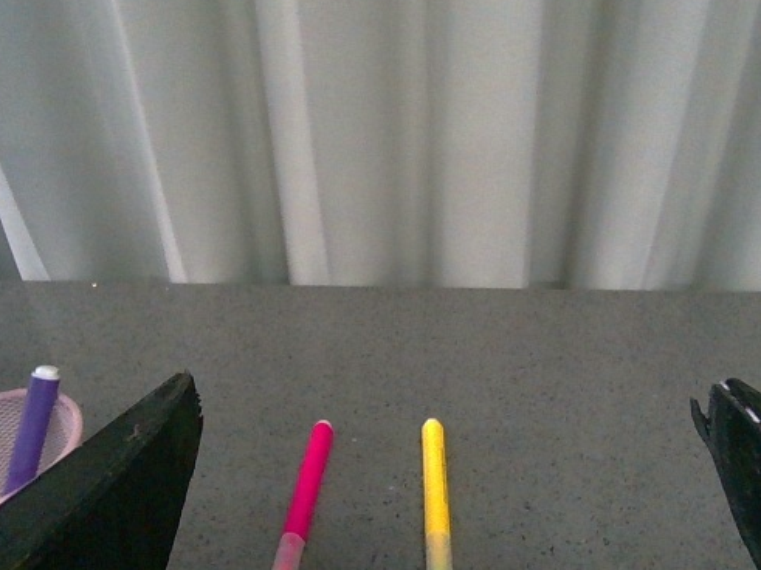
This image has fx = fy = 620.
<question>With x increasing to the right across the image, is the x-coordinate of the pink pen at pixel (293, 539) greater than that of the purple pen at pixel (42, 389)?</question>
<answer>yes</answer>
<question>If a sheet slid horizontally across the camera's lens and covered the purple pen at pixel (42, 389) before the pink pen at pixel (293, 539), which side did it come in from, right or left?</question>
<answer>left</answer>
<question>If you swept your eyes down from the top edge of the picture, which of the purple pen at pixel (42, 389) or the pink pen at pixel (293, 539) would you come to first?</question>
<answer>the purple pen</answer>
